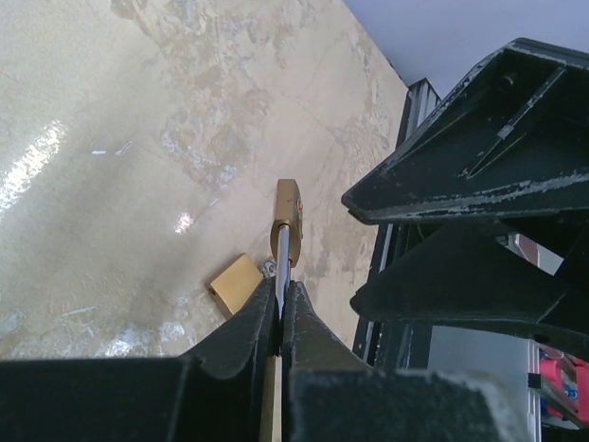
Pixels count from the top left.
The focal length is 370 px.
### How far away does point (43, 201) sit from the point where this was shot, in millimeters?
Its depth is about 245 mm.

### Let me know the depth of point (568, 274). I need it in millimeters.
That's 156 mm.

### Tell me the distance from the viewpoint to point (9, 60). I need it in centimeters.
24.8 cm, roughly.

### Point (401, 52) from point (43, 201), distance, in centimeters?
Roughly 60.8 cm in a straight line.

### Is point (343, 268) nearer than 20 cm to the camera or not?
No.

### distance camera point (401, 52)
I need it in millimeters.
Close to 647 mm.

